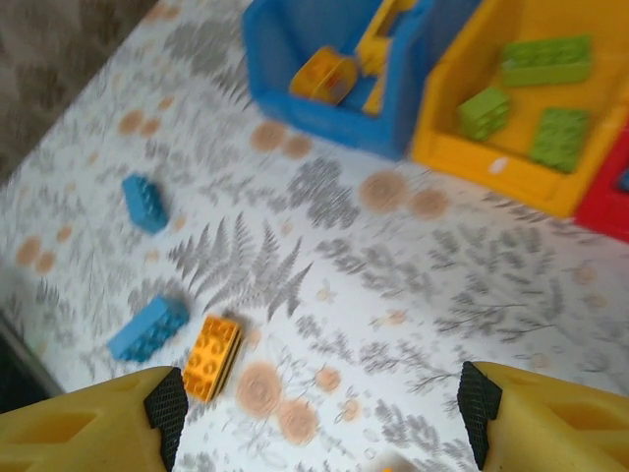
From the camera's view, would pushing the blue lego at 162,317 on its left side make it slide toward the green lego at 560,59? Yes.
A stop to keep the green lego at 560,59 from being dragged toward the gripper should go on which side of the green lego at 560,59, right or left, in the camera's view? Left.
If this photo were turned upside down, which would then appear higher in it: the green lego at 560,59 or the blue lego at 162,317? The blue lego.
